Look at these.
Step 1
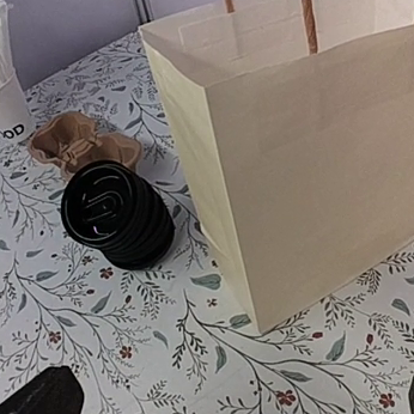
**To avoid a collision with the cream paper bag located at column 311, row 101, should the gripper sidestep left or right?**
left

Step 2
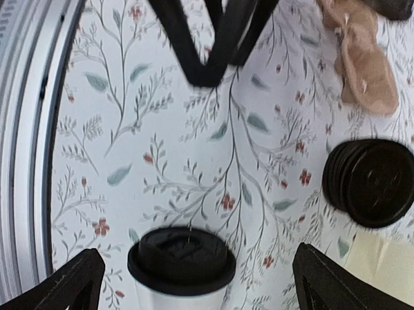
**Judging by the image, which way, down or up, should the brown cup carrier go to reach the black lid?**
down

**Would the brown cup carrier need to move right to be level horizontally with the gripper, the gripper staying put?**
nope

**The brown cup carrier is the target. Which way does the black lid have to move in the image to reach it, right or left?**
right

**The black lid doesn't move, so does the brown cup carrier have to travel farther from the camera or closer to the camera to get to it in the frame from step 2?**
closer

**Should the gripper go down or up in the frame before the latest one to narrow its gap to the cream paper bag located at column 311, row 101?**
up

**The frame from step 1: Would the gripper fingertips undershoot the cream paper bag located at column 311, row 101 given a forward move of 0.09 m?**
yep

